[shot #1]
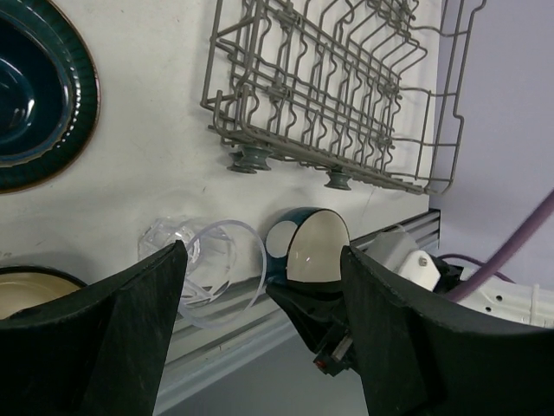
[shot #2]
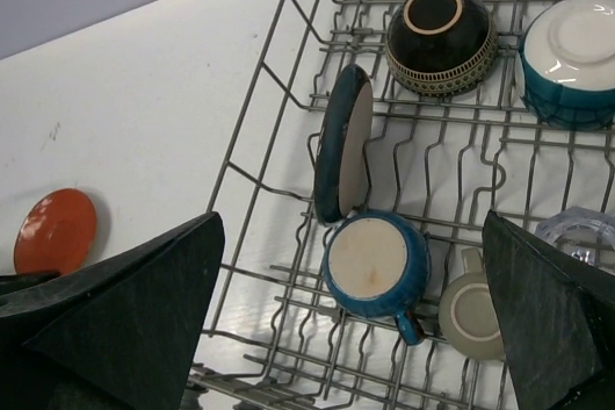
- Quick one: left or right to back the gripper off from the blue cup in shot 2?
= left
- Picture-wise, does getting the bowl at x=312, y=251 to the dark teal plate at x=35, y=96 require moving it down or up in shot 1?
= up
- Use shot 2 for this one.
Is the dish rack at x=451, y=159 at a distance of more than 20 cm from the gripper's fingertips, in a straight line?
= yes
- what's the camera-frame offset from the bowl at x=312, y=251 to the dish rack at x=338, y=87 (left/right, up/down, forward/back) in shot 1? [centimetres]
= right 3.9, then up 21.7, then forward 3.5
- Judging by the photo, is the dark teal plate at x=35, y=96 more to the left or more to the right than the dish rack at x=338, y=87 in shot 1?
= left
